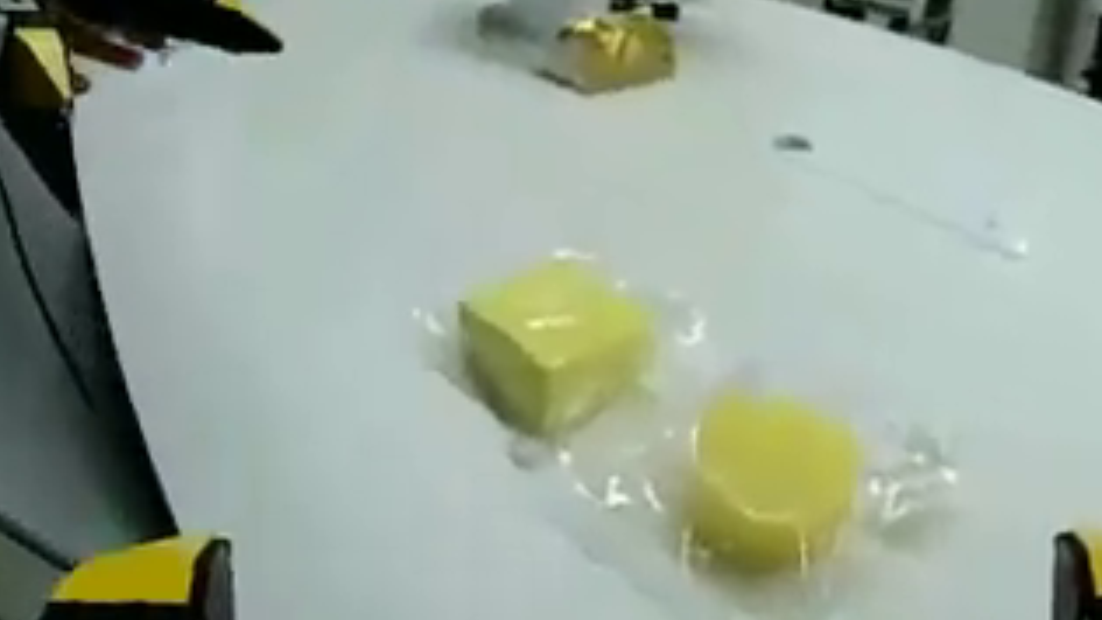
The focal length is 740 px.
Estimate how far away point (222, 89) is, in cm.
81.6
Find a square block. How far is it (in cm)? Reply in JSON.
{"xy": [551, 341], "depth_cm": 36.2}
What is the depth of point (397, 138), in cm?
68.8
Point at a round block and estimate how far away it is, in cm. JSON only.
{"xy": [774, 471], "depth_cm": 29.5}
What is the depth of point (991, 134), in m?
0.78
